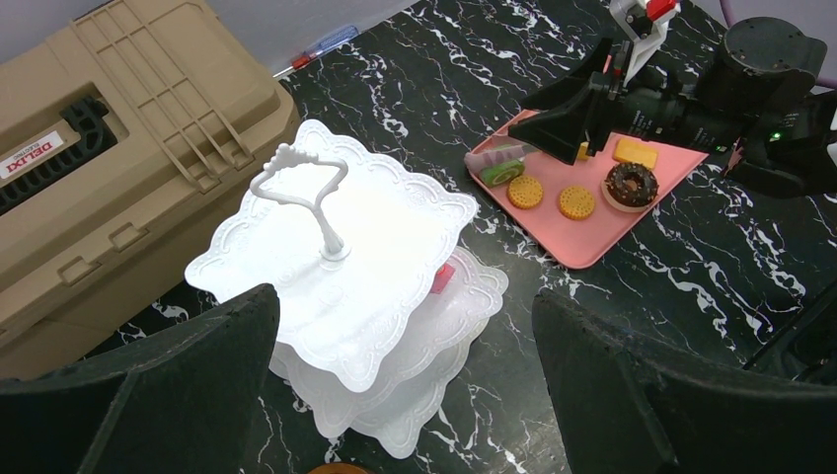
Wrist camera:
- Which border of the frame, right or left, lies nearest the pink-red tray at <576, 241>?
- right
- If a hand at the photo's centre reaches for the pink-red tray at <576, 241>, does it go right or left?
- right
